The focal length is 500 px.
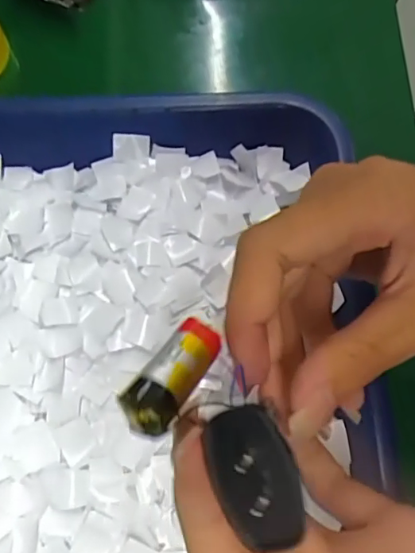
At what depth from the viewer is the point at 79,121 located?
11.05 inches

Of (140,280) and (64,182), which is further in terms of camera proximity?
(64,182)

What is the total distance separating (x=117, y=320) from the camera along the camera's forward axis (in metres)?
0.237

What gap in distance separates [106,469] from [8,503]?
47 millimetres

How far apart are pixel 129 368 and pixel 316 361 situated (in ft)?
0.349

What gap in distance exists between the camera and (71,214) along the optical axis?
269 mm

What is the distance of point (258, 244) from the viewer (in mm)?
149

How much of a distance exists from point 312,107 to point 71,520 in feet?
0.765

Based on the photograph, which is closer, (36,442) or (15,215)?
(36,442)

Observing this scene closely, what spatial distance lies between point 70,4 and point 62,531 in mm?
304

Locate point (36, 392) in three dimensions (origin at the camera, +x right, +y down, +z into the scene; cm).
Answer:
(-7.8, 5.3, 22.8)

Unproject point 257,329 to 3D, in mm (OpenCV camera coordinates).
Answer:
(15, 16, 150)

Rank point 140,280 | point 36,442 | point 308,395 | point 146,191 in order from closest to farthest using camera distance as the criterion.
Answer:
point 308,395 → point 36,442 → point 140,280 → point 146,191

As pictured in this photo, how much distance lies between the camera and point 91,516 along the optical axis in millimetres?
220

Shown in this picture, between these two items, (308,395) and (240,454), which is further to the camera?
(308,395)

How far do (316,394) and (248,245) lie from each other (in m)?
0.048

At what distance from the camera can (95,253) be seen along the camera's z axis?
0.826ft

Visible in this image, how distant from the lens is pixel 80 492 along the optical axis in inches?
8.66

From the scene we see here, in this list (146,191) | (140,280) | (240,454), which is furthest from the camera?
(146,191)

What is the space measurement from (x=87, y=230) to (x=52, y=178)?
0.047m

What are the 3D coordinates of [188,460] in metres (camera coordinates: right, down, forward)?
(-0.005, 0.045, 0.122)

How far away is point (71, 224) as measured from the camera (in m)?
0.267

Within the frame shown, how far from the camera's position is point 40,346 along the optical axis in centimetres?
23.0
